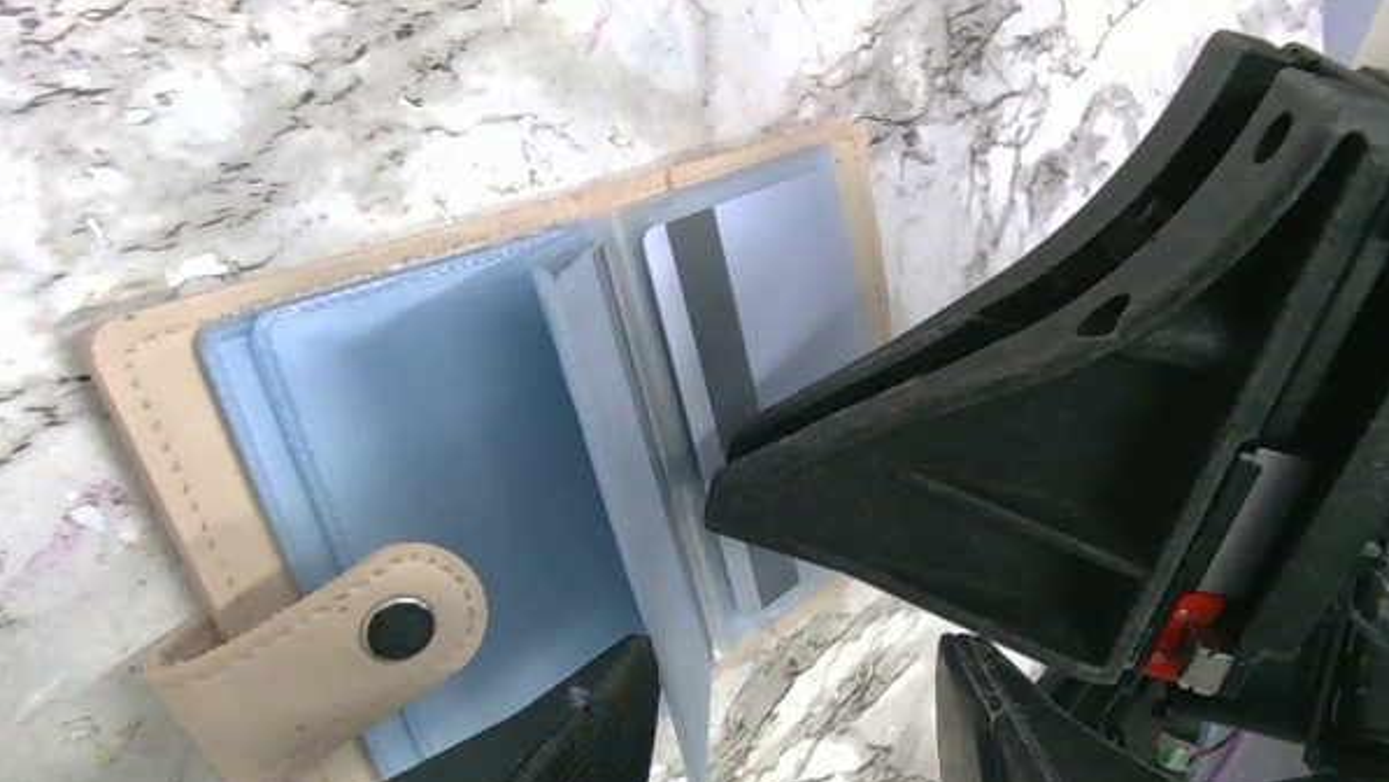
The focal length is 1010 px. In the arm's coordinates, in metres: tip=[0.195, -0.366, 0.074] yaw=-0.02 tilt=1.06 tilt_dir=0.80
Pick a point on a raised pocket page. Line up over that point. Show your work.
Raised pocket page: at (617, 517)
Going straight down, the gripper lands at: (558, 594)
Error right in the image ≈ 0.005 m
Error up in the image ≈ 0.015 m
Image right, in the arm's axes = (cos(yaw), sin(yaw)) = (cos(-0.02), sin(-0.02)) = (1.000, -0.020)
Image up, in the arm's axes = (-sin(yaw), cos(yaw)) = (0.020, 1.000)
Move = error right × image right + error up × image up = 0.005 × (1.000, -0.020) + 0.015 × (0.020, 1.000) = (0.005, 0.015) m
Target = tip + move = (0.195, -0.366) + (0.005, 0.015) = (0.200, -0.351) m
Length of the move = √(0.005² + 0.015²) = 0.016 m
Lined up to begin with (within 0.02 m)? 0.016 < 0.02, so yes
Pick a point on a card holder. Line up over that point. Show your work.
Card holder: at (291, 401)
Going straight down, the gripper lands at: (558, 594)
Error right in the image ≈ -0.043 m
Error up in the image ≈ 0.037 m
Image right, in the arm's axes = (cos(yaw), sin(yaw)) = (cos(-0.02), sin(-0.02)) = (1.000, -0.020)
Image up, in the arm's axes = (-sin(yaw), cos(yaw)) = (0.020, 1.000)
Move = error right × image right + error up × image up = -0.043 × (1.000, -0.020) + 0.037 × (0.020, 1.000) = (-0.042, 0.038) m
Target = tip + move = (0.195, -0.366) + (-0.042, 0.038) = (0.153, -0.328) m
Length of the move = √((-0.042)² + 0.038²) = 0.057 m
Lined up to begin with (within 0.02 m)? 0.057 ≥ 0.02, so no
